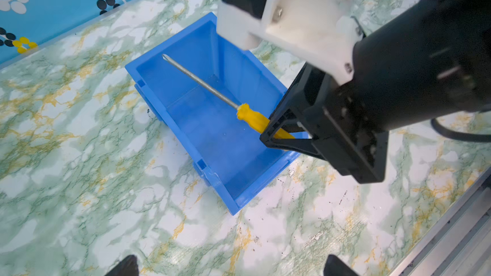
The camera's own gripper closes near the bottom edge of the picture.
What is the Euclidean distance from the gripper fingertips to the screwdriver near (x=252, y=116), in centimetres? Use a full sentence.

Measured at the fingertips, my distance to the screwdriver near (x=252, y=116) is 14.4 centimetres.

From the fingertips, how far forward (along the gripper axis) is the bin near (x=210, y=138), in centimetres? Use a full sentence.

Projected onto the approach axis, the distance from the fingertips to the bin near (x=210, y=138) comes to 26.7 centimetres.

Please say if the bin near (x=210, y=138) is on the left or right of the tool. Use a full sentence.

Relative to the end effector, the bin near (x=210, y=138) falls on the left.

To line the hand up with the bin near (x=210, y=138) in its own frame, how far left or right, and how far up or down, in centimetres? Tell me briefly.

It's 2.8 centimetres left and 4.5 centimetres down.

